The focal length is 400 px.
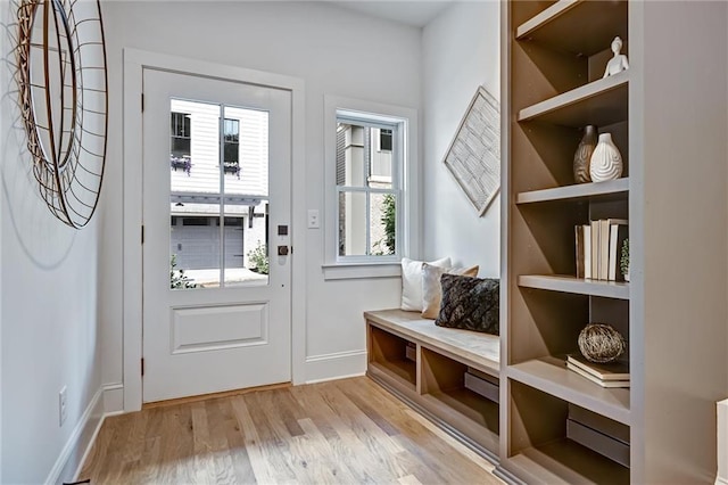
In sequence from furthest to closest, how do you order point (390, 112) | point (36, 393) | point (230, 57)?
point (390, 112)
point (230, 57)
point (36, 393)

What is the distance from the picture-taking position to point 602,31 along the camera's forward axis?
5.16 feet

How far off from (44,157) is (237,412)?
1575 millimetres

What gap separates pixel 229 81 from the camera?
2484 mm

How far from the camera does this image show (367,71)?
9.55ft

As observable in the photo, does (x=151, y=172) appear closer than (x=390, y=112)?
Yes

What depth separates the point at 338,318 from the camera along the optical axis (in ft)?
9.20

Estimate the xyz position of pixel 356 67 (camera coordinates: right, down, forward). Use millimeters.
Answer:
(-53, -1254, 2869)

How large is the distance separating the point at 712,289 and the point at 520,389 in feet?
2.52

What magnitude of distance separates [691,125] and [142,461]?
2477 mm

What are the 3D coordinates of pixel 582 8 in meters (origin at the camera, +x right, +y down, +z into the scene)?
(0.78, -0.83, 1.42)

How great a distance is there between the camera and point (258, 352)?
256cm

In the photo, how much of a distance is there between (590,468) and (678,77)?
1.43 m

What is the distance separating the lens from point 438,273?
105 inches

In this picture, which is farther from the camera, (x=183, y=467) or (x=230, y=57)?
(x=230, y=57)

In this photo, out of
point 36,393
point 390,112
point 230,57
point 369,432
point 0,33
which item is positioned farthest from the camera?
point 390,112

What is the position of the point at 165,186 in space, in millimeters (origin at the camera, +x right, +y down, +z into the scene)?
(-1162, -330, 2338)

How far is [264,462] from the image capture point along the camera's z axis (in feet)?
5.63

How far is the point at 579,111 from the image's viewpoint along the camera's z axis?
5.07 ft

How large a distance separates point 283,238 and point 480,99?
1.56 meters

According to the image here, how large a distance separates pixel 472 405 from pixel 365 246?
1314mm

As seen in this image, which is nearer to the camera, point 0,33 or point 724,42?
point 0,33

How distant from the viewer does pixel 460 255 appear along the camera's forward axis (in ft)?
8.95
